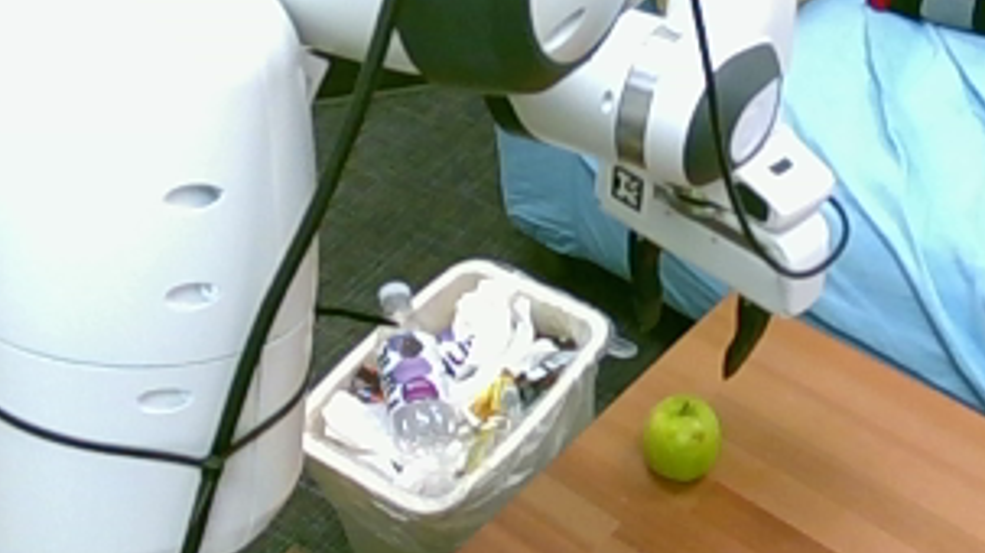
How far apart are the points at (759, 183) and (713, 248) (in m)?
0.08
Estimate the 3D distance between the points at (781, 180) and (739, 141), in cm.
10.0
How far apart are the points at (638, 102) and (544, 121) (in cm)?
7.2
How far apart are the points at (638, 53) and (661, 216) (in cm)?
21.4
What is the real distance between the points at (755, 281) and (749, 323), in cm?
5.3
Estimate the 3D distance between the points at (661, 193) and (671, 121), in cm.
20.2
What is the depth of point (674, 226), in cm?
98.5
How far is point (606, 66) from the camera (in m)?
0.80
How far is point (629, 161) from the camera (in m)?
0.82
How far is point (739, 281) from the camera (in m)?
0.96
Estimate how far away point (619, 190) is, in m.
1.01
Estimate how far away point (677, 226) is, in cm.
98.2
